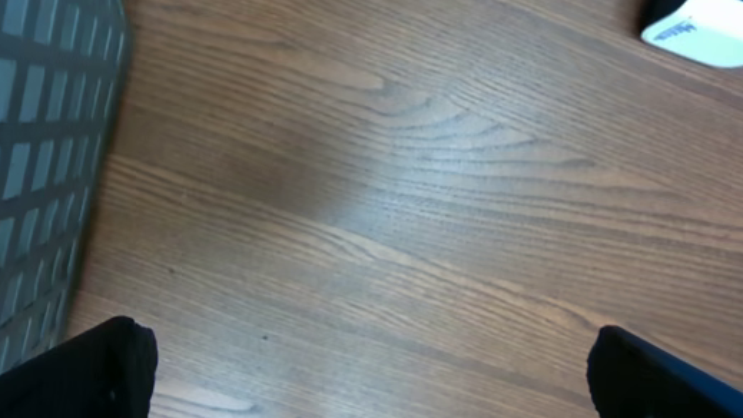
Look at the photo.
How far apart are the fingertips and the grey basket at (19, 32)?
It's 19.3 cm.
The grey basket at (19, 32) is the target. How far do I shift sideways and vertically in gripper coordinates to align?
Move the gripper 14.1 cm to the left and 4.4 cm up.
